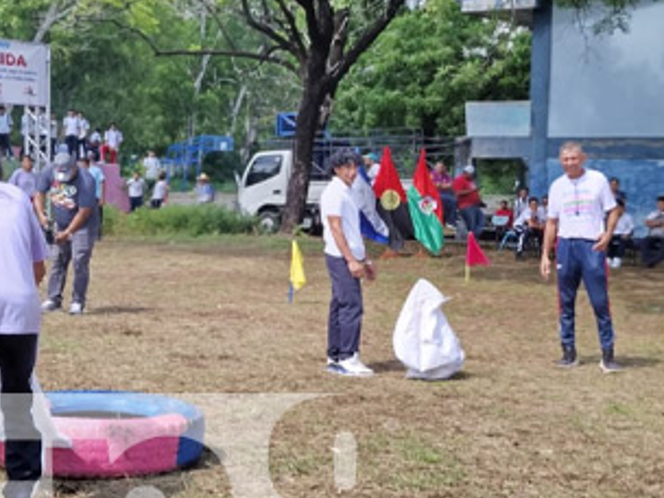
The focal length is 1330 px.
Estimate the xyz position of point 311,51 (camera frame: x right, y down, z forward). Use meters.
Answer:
(-0.41, -3.89, 26.42)

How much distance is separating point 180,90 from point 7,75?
97.2 feet

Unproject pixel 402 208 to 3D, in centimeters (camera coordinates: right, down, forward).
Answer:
(129, -73, 2429)

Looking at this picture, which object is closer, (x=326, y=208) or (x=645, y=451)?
(x=645, y=451)

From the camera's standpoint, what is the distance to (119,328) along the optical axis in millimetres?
12193

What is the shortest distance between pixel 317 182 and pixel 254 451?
23372mm

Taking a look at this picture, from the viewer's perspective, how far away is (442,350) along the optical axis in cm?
979

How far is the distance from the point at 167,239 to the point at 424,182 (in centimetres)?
804

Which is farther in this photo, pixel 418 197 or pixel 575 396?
pixel 418 197

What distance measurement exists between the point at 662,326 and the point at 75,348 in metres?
6.51

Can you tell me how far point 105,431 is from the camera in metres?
6.46

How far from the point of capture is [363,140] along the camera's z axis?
36561 mm

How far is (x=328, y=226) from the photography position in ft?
31.3

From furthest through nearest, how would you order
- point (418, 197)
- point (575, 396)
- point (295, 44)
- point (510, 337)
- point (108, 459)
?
1. point (295, 44)
2. point (418, 197)
3. point (510, 337)
4. point (575, 396)
5. point (108, 459)

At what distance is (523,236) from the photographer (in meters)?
23.7

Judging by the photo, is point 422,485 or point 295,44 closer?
point 422,485

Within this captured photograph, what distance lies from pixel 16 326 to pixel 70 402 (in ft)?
6.44

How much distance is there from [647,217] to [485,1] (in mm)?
6180

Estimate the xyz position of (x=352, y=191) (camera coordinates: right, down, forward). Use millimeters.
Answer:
(151, -419, 9708)

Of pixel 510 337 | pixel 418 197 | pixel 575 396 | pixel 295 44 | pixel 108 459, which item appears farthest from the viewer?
pixel 295 44

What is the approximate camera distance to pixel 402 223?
24.4 m

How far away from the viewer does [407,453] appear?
729cm

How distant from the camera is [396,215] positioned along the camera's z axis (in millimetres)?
23910
